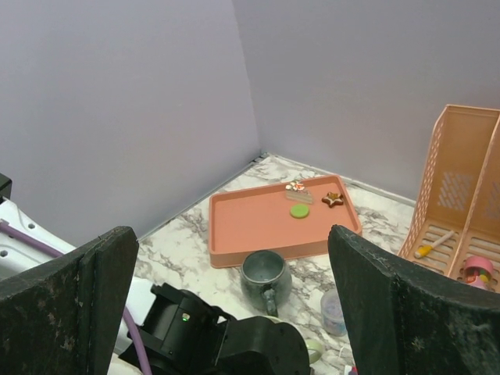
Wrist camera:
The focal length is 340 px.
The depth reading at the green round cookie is 814 millimeters.
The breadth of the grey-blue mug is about 99 millimeters.
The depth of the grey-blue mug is 630 millimeters.
